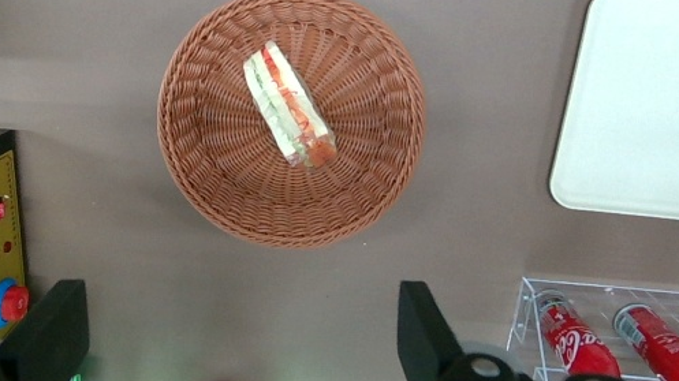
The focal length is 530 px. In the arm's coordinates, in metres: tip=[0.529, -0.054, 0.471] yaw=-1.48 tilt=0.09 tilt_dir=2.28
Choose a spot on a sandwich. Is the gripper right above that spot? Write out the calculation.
Sandwich: at (288, 107)
Going straight down, the gripper lands at: (298, 89)
Gap right in the image ~ -0.009 m
Gap up in the image ~ -0.016 m
Image right, in the arm's axes = (cos(yaw), sin(yaw)) = (cos(-1.48), sin(-1.48)) = (0.091, -0.996)
Image up, in the arm's axes = (-sin(yaw), cos(yaw)) = (0.996, 0.091)
Move = gap right * image right + gap up * image up = -0.009 * (0.091, -0.996) + (-0.016) * (0.996, 0.091) = (-0.017, 0.008) m
Target = tip + move = (0.529, -0.054) + (-0.017, 0.008) = (0.512, -0.046) m
Distance to move = sqrt((-0.017)**2 + 0.008**2) = 0.019 m
Lined up (within 0.02 m)? 0.019 < 0.02, so yes
